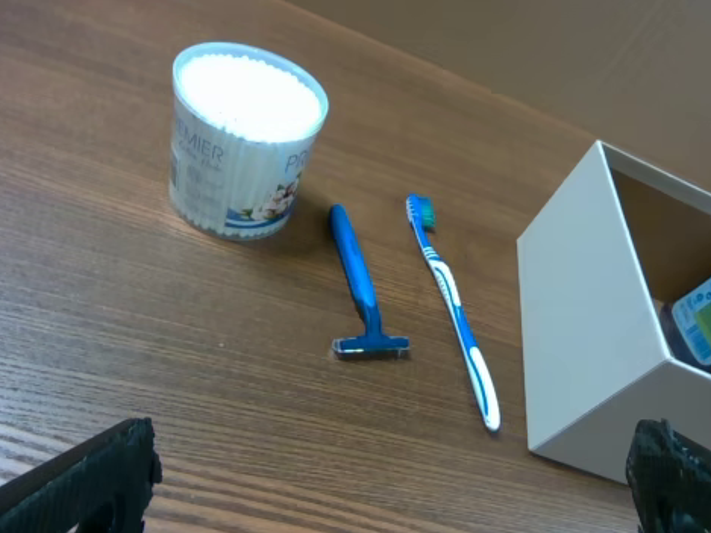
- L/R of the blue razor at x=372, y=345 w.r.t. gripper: Left
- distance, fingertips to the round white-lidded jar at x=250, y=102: 21 cm
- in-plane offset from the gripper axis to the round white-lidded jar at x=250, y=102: Left: 7 cm; up: 4 cm
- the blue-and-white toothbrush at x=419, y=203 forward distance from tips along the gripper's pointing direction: 28 cm
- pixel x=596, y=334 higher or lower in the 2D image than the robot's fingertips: Higher
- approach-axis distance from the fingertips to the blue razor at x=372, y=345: 15 cm
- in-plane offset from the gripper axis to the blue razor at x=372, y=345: Left: 1 cm; down: 8 cm
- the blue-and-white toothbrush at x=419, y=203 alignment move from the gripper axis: Right: 2 cm; down: 5 cm
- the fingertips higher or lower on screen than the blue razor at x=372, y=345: Lower
